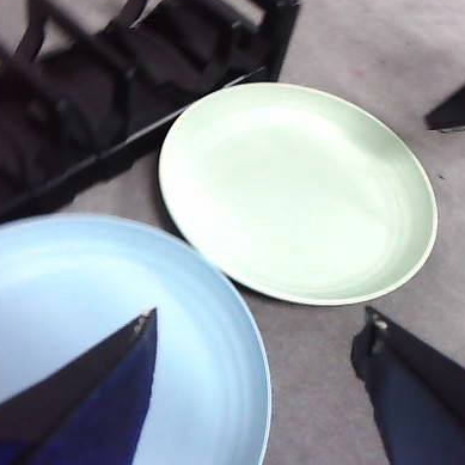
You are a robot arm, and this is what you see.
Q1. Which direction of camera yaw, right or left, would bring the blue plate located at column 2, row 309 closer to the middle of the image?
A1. left

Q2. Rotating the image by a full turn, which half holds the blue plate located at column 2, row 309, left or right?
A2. left

